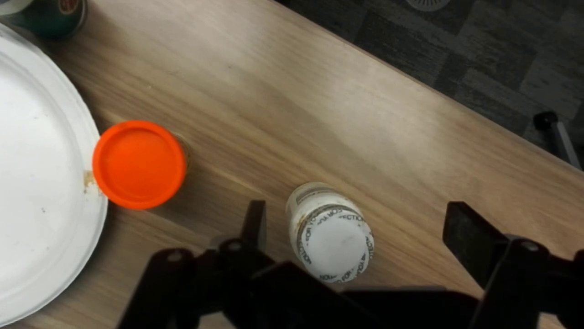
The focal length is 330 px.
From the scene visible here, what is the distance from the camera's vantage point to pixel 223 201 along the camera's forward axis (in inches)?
9.86

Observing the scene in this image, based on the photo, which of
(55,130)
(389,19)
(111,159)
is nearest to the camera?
(111,159)

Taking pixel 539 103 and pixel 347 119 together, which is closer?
pixel 347 119

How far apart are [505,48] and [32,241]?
1514mm

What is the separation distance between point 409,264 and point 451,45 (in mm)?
1232

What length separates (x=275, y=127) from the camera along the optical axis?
0.248m

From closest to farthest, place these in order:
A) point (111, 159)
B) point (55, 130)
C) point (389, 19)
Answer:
point (111, 159) → point (55, 130) → point (389, 19)

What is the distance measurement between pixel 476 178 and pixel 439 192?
3.1 centimetres

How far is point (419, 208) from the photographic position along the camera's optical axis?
10.25 inches

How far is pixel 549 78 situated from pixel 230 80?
1494 millimetres

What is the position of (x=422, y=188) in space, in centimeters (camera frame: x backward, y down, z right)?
(-25.9, 1.8, 10.0)

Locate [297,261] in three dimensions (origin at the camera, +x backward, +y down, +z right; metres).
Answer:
(-0.258, 0.074, 0.003)

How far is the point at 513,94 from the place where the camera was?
128.9 centimetres

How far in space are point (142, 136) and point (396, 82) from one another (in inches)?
7.04

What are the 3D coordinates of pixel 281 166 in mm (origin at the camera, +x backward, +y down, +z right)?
(-251, 0, -9)

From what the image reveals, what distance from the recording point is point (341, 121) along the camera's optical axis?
25.0cm

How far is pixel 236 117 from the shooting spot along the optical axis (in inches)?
9.65

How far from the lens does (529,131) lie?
1.305 m

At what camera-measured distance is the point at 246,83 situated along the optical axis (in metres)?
0.243

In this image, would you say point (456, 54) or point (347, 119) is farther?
point (456, 54)

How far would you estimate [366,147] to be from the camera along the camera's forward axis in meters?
0.253

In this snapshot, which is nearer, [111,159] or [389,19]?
[111,159]

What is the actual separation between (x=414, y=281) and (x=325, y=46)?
194 mm
